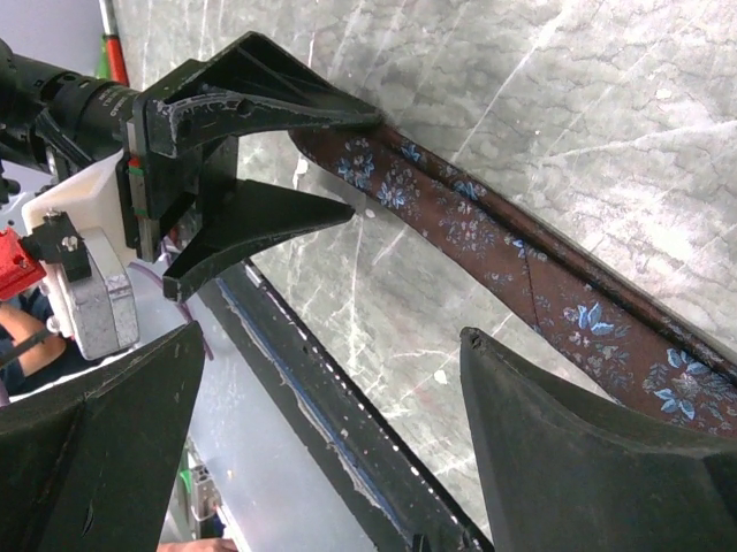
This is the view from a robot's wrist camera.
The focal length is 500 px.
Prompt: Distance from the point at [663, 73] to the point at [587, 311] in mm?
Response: 87

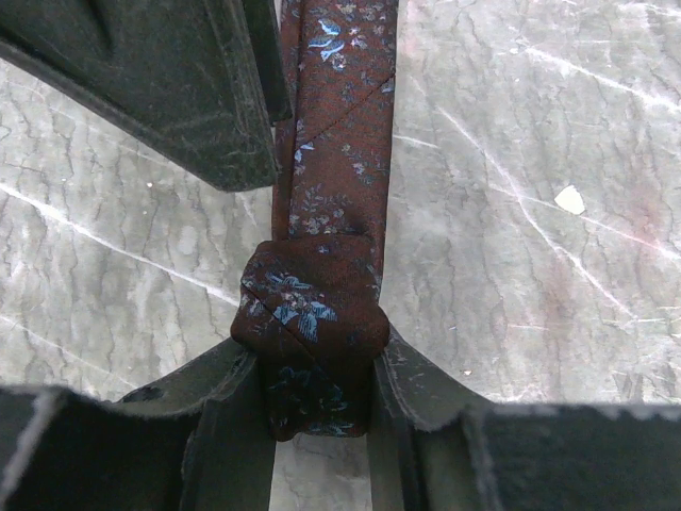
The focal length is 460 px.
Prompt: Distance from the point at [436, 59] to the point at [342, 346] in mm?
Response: 117

